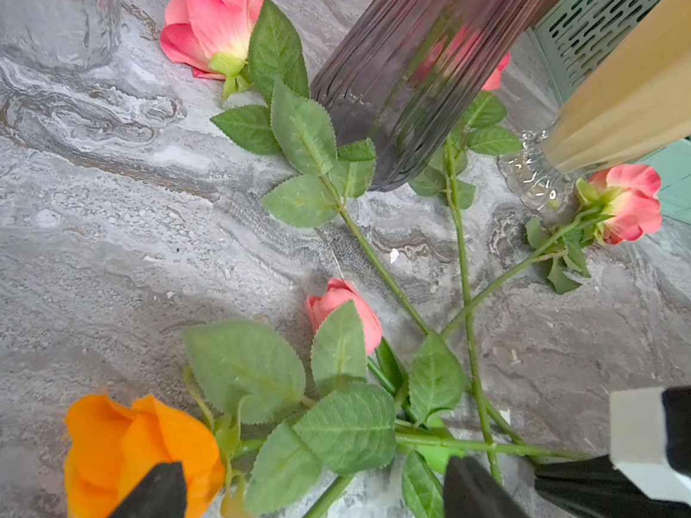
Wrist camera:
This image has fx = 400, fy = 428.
Q1. Taking image rows numbered from the top, is the row of the orange rose at column 147, row 435 minus the row of the pink rose at column 342, row 290 negative or positive?
A1. positive

Q2. To tow the orange rose at column 147, row 435 farther from the pink rose at column 342, row 290, which way should the robot drag it, right or left?
A2. left

Q3. Which side of the frame, right or left, would you cut away to lose the orange rose at column 147, row 435 while keeping the pink rose at column 342, row 290?
A3. left

